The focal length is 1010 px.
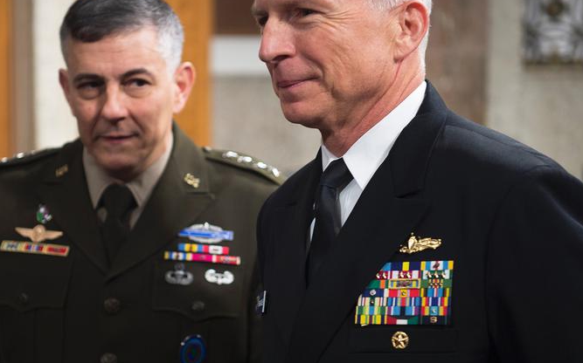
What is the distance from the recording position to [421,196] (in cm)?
124

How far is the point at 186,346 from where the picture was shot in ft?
6.03

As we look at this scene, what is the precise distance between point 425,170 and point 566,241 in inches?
8.4

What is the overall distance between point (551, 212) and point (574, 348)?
150 mm

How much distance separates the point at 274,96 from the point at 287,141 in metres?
0.38

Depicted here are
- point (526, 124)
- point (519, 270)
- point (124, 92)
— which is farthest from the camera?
point (526, 124)

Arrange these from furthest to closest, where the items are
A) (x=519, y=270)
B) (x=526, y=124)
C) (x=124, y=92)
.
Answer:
1. (x=526, y=124)
2. (x=124, y=92)
3. (x=519, y=270)

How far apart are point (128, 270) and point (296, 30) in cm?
76

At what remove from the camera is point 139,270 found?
73.5 inches

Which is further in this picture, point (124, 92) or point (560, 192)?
point (124, 92)

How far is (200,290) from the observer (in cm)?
188

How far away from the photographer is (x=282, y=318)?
132 centimetres

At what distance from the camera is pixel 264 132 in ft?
26.5

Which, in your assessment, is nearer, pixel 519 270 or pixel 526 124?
pixel 519 270

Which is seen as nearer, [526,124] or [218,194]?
[218,194]

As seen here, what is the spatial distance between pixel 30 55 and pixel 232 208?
3684mm

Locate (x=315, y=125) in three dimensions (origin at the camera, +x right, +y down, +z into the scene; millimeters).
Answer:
(30, -73, 1297)

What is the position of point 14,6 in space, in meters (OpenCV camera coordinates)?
(-1.54, -0.98, 5.59)

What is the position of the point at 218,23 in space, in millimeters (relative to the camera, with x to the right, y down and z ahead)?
(-565, -1229, 7823)

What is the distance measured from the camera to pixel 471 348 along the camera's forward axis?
1.15 metres

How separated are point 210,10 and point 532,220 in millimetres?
4429

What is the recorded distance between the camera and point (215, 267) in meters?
1.91

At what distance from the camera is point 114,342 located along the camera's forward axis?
1.84 metres
